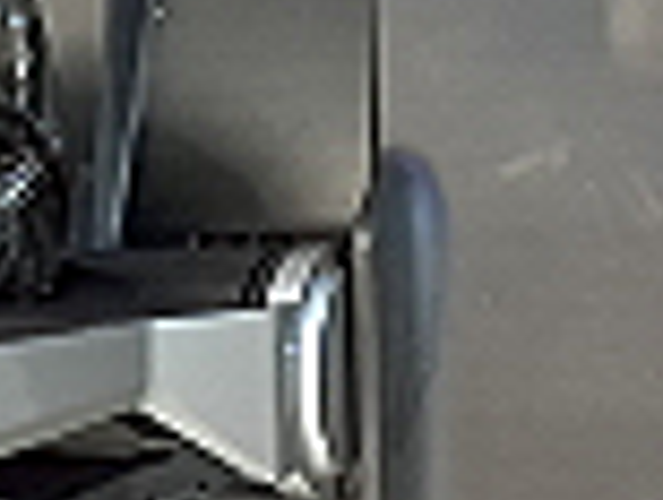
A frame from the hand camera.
**Question:** Please report the distance between the lens and pixel (x=443, y=426). (Unit: centimetres) Just the number.
**Answer:** 38.9

**Question:** Which sits further from the lens, pixel (x=495, y=366) or pixel (x=116, y=133)?
**Answer:** pixel (x=116, y=133)

**Question:** What's the camera depth reading for pixel (x=408, y=142)? (Unit: centimetres) Just the number.
**Answer:** 41.3

**Question:** Give the depth of pixel (x=477, y=176) relative to the camera. (Unit: centimetres) Just the number.
**Answer:** 40.1

**Question:** How much distance separates the camera from pixel (x=365, y=211)? (Unit: centimetres) Just the number.
**Answer:** 39.6

